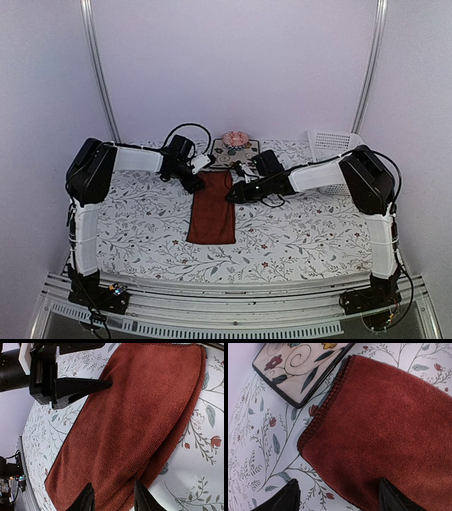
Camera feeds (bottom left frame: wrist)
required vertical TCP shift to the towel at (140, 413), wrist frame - up: 2 in
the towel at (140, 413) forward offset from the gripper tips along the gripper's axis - 2 in
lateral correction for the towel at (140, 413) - right
